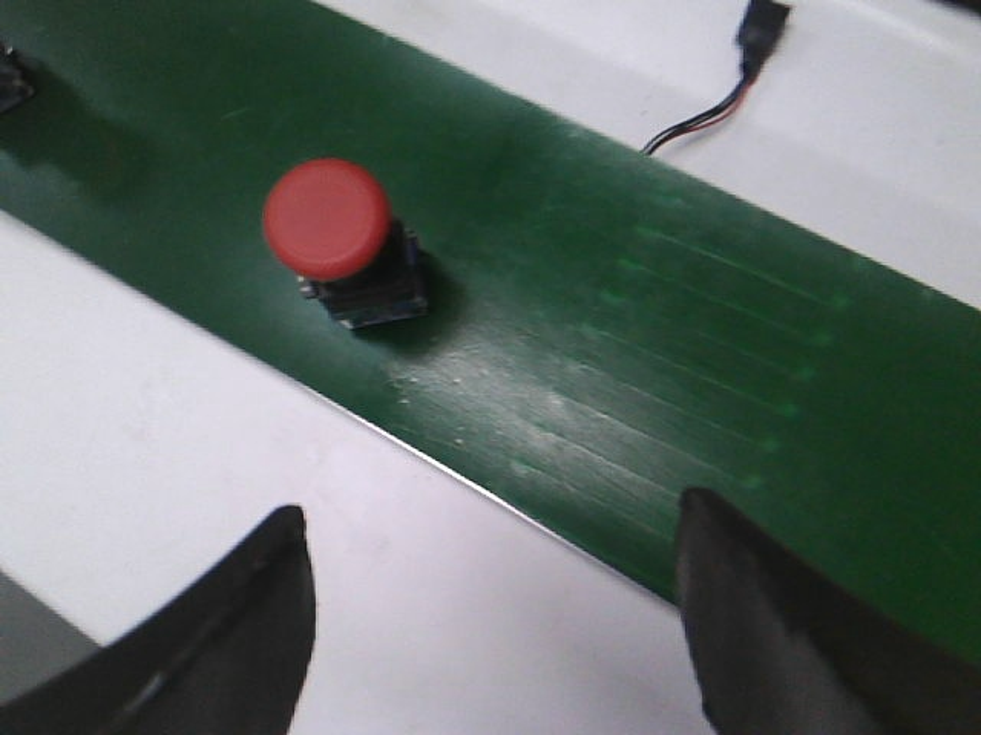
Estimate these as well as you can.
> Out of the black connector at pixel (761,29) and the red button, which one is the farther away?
the black connector
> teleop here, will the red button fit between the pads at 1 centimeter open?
nope
